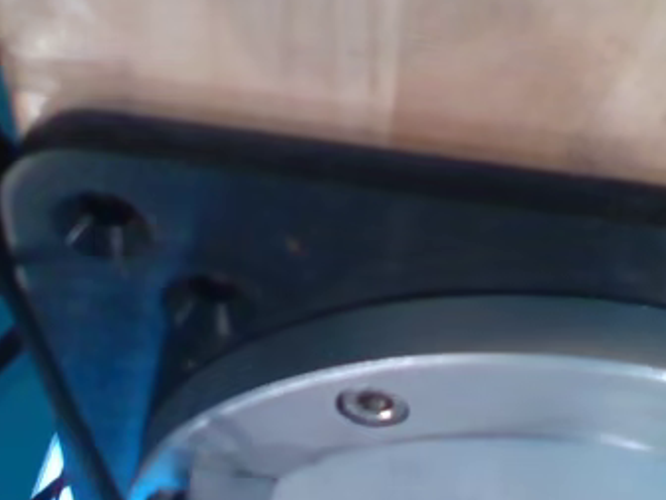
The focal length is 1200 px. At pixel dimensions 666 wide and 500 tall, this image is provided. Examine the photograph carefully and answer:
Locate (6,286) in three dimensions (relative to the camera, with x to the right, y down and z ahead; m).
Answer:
(-0.038, 0.004, 0.140)

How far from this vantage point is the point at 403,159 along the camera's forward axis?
0.125 meters

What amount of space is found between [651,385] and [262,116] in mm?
51

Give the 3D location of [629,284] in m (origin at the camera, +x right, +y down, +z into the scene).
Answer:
(0.032, 0.004, 0.129)

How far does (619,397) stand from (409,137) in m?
0.038

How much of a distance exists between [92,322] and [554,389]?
58 millimetres

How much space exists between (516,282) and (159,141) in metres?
0.041

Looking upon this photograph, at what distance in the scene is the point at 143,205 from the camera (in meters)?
0.131

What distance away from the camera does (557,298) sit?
131 millimetres

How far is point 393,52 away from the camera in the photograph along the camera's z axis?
11.6 cm

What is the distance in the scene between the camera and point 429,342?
132 millimetres

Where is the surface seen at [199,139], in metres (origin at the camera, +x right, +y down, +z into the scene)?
(-0.014, -0.012, 0.127)

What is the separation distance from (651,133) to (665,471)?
40 millimetres

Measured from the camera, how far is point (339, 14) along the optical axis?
0.113 m

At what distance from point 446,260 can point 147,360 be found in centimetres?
4.5

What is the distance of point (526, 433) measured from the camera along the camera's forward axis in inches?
5.45

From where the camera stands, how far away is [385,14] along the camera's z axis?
0.370 feet

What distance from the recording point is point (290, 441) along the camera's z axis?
149 millimetres
